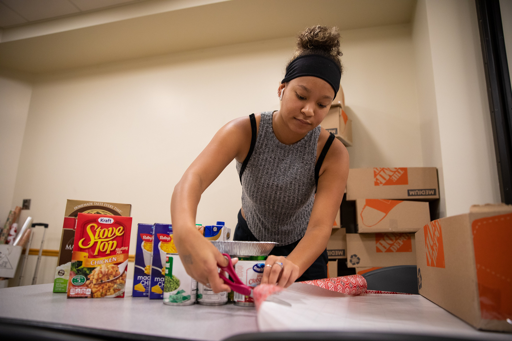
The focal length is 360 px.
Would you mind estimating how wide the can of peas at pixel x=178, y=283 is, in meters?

0.074 m.

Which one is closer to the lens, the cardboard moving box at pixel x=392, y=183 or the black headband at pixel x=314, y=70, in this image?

The black headband.

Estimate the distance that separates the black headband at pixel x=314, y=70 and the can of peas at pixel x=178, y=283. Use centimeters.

68.3 cm.

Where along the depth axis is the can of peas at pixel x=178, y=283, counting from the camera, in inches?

31.6 in.

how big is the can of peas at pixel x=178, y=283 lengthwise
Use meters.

0.120 m.

